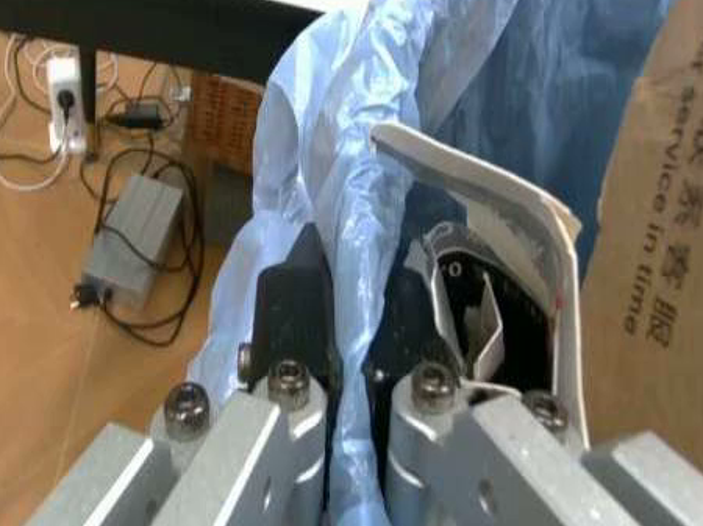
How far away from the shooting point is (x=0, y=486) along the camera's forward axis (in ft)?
2.46

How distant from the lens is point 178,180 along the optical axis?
120.4 centimetres

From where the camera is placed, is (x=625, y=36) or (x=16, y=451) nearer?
(x=625, y=36)

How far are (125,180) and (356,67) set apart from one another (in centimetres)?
118.9

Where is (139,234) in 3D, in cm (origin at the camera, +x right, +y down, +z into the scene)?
(-45.3, -4.5, 102.9)

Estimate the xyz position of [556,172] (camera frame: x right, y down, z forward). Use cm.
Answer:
(7.8, -2.6, 20.5)

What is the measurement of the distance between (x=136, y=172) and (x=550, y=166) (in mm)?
1159

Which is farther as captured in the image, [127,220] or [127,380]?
[127,220]

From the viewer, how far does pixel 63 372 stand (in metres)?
0.88

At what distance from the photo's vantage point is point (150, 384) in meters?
0.92

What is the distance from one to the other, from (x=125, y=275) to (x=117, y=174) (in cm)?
28.9

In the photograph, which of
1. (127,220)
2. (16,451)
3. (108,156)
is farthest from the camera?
(108,156)

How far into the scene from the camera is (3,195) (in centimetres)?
104.2

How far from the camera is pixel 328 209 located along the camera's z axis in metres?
0.11

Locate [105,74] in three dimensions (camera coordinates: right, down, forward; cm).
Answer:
(-69.4, -40.0, 133.8)

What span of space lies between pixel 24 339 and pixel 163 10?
0.88 metres

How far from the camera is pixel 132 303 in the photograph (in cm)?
98.3

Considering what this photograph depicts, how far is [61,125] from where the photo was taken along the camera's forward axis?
3.631 ft

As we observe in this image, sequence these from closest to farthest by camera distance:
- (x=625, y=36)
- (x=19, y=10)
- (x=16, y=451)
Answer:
(x=625, y=36) → (x=19, y=10) → (x=16, y=451)

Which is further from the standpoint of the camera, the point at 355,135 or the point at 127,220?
the point at 127,220

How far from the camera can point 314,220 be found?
0.382ft

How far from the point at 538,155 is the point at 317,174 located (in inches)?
4.48

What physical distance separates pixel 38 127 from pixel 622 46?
52.89 inches
